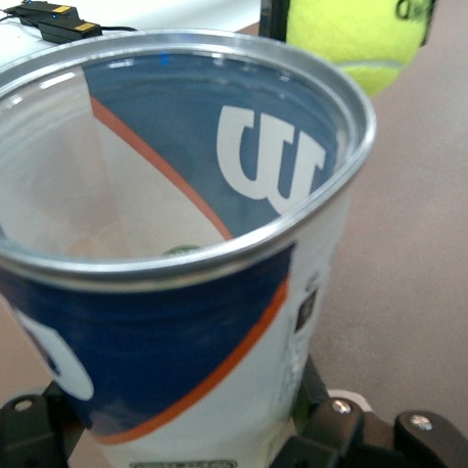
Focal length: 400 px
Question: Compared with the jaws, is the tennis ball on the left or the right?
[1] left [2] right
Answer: 2

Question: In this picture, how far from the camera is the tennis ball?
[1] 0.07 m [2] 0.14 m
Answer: 2

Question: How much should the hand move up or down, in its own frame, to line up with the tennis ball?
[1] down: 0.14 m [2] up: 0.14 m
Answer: 2

